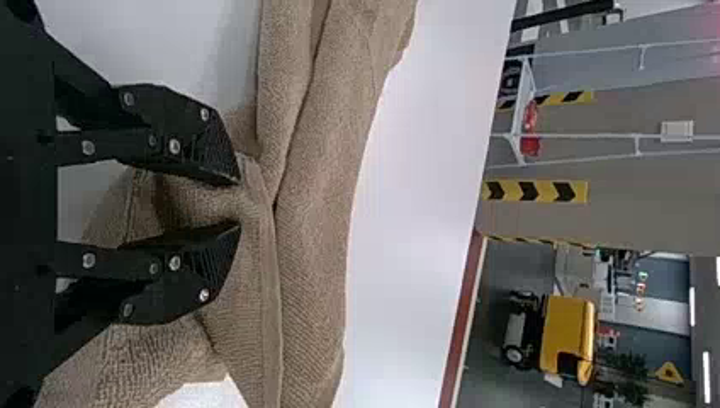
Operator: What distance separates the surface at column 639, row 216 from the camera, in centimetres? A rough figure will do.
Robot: 198 centimetres
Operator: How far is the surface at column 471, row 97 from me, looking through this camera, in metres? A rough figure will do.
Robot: 0.54 metres
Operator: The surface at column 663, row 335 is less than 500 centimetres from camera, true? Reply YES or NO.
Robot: NO
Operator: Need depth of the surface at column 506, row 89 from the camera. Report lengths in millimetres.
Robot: 2509 millimetres
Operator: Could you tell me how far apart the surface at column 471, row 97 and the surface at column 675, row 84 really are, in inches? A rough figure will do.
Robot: 83 inches
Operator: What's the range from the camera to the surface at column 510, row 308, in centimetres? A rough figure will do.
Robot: 388 centimetres
